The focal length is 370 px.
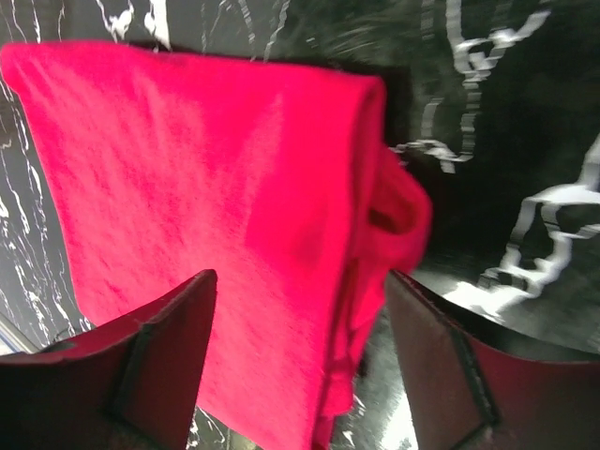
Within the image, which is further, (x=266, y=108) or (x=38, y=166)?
(x=38, y=166)

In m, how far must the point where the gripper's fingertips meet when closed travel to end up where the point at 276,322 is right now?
0.036

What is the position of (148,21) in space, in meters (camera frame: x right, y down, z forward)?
(-0.077, -0.104, 0.181)

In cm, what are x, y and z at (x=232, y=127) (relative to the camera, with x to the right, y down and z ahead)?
(-2.9, -4.2, 15.1)

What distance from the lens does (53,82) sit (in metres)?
0.197

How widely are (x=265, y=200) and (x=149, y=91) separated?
0.076 meters

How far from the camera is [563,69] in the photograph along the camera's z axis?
4.03 inches

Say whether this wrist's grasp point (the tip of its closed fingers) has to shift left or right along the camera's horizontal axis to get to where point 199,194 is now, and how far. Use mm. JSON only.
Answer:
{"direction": "left", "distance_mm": 49}

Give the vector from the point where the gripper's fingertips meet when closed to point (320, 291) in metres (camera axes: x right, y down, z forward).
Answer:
(0.008, 0.006, 0.001)

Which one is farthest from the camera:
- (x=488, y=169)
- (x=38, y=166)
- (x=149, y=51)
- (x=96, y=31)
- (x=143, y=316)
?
(x=38, y=166)

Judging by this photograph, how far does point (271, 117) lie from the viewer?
13.9 cm

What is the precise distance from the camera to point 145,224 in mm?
211

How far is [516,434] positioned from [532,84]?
3.76 inches

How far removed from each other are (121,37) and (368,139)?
0.158 meters

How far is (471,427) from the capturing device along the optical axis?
0.239 ft

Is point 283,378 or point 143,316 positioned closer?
point 143,316

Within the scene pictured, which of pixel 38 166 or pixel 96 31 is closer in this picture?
pixel 96 31

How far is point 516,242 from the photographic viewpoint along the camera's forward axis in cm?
12.7

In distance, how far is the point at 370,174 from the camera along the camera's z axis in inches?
5.10

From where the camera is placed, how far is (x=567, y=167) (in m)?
0.111

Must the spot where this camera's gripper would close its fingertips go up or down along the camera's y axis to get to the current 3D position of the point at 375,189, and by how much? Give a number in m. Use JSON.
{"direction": "up", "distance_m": 0.034}

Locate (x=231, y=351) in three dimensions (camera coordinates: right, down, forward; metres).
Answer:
(-0.041, 0.068, 0.205)

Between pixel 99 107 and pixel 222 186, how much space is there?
85 mm

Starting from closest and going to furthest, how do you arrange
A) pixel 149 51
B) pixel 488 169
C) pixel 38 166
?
pixel 488 169
pixel 149 51
pixel 38 166

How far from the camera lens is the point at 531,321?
0.443ft

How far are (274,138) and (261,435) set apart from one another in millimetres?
175

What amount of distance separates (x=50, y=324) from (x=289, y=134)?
52.3cm
